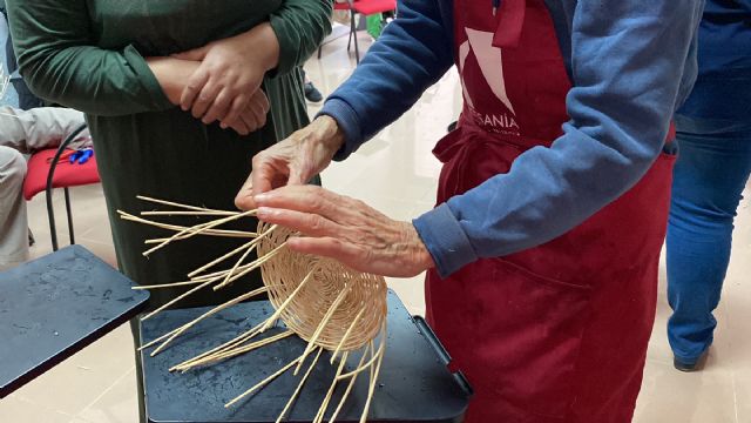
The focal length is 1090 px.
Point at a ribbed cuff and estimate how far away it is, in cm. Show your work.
Pixel: (445, 240)
Edge pixels: (428, 212), (460, 268)
Size in the image = √((460 - 428)² + (268 - 212)²) = 64 px
Actual size ≈ 7.0 cm
Distance from the camera = focal length · actual size / size in the image = 1090 · 7.0 / 64 = 119.2 cm
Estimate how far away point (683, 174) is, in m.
2.02
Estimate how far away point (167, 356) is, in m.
1.39
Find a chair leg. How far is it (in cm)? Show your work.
Pixel: (52, 220)
Edge pixels: (47, 187), (55, 250)
Size in the image = √((55 - 47)² + (250 - 187)²) = 64 px
Actual size ≈ 14.9 cm
Distance from the camera = focal length · actual size / size in the image = 1090 · 14.9 / 64 = 253.8 cm
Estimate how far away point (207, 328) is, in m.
1.44
